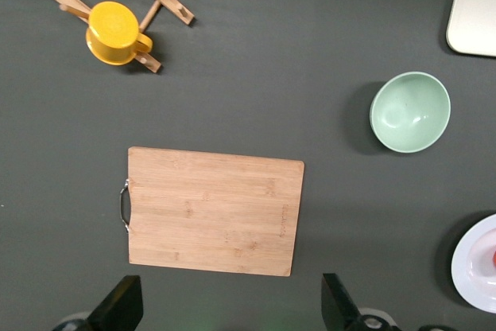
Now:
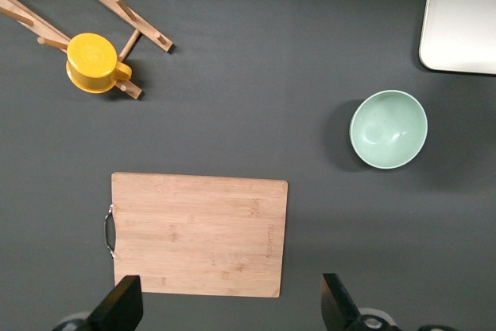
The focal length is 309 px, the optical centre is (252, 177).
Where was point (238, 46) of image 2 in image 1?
[260, 21]
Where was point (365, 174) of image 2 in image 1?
[383, 158]
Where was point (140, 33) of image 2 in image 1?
[160, 4]
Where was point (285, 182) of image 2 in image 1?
[302, 163]
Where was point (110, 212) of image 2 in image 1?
[125, 186]
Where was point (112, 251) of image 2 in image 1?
[127, 225]
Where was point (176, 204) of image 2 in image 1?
[191, 181]
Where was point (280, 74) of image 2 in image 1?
[301, 52]
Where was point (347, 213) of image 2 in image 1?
[362, 196]
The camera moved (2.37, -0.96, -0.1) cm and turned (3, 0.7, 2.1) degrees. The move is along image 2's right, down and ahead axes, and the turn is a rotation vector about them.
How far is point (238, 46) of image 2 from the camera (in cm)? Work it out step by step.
In image 1: (260, 21)
Lens distortion: small
With the camera's turn undone = (260, 21) rotated by (-3, -0.7, -2.1) degrees = (251, 41)
Parallax in x = 251 - 238 = 13 px
Pixels from centre = 251 - 252 = -1 px
Depth = (focal length · move right - pixels from centre · move ahead) / parallax = (309 · 2.37 - (-1) · (-0.1)) / 13 = (732.33 - 0.1) / 13 = 732.23 / 13 = 56.3 cm
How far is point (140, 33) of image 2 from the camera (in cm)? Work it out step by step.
In image 1: (160, 4)
Lens distortion: small
With the camera's turn undone = (160, 4) rotated by (-3, -0.7, -2.1) degrees = (153, 27)
Parallax in x = 153 - 140 = 13 px
Pixels from centre = 153 - 252 = -99 px
Depth = (focal length · move right - pixels from centre · move ahead) / parallax = (309 · 2.37 - (-99) · (-0.1)) / 13 = (732.33 - 9.9) / 13 = 722.43 / 13 = 55.6 cm
